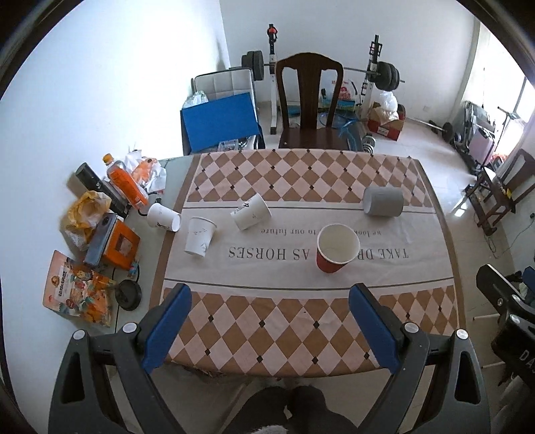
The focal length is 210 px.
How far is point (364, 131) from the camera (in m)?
1.900
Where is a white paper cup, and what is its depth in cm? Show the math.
Location: (201, 229)
Edges: (193, 254), (205, 218)
Size in the image = sqrt((205 - 193)^2 + (254 - 218)^2) = 38 px
Real size: about 9.5 cm
Distance = focal length * real size / size in the image = 210 * 9.5 / 38 = 52.5 cm
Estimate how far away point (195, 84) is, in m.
1.099
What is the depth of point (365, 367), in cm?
35.1
